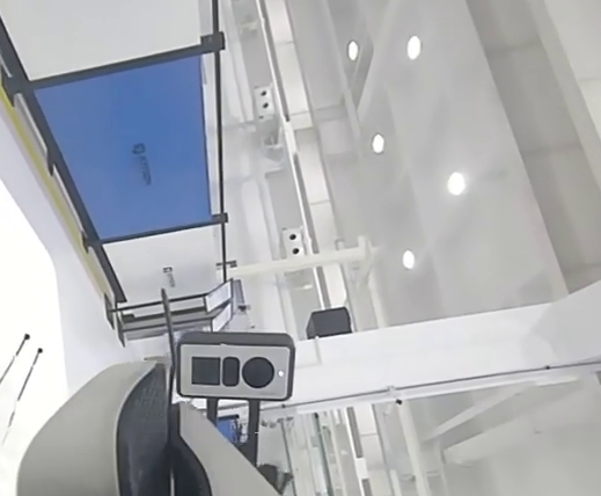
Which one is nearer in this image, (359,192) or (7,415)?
(7,415)

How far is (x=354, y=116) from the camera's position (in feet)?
18.54

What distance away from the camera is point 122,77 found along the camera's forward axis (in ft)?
8.49

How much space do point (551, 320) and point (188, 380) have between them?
3374 mm

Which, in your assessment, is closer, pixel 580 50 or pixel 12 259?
pixel 12 259

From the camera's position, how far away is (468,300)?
440.3 centimetres

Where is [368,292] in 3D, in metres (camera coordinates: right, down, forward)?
(0.635, 0.443, 5.381)

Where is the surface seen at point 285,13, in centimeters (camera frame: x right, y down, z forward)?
(-22.0, -215.3, 591.1)

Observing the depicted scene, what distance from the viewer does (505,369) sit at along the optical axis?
10.787 feet

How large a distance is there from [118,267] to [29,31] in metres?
1.88

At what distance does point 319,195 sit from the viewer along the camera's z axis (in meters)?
5.75

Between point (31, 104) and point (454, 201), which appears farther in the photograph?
point (454, 201)

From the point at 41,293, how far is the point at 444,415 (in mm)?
4598

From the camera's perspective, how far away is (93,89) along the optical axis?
2.58 metres

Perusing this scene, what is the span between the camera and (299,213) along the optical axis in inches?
217.35

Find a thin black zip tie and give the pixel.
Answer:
[167,323]

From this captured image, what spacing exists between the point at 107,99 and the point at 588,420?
3.17 meters

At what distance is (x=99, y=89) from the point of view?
2.59 m
